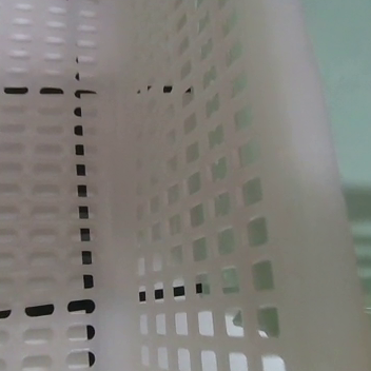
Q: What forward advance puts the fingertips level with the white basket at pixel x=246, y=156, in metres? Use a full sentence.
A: Measured along the approach axis, the fingertips are short of the white basket at pixel x=246, y=156 by 0.030 metres.
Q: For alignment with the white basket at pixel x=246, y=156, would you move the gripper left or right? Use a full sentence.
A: Horizontally, the white basket at pixel x=246, y=156 is offset from the gripper to the right.
